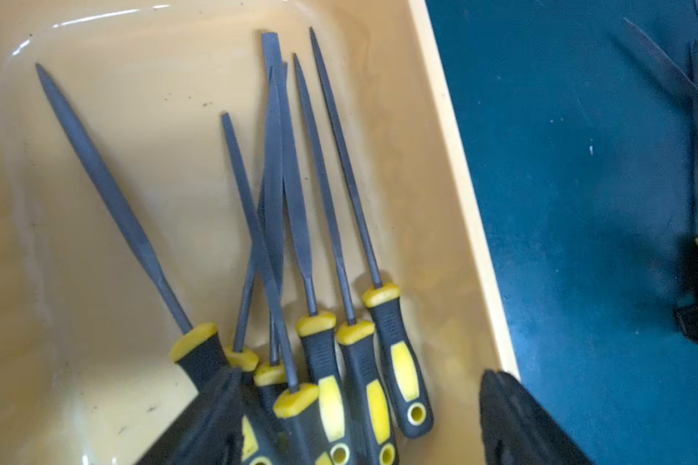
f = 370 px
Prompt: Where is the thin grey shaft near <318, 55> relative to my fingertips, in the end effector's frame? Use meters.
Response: left 0.022 / up 0.060 / forward 0.115

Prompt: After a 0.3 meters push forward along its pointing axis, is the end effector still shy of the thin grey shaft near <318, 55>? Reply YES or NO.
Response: NO.

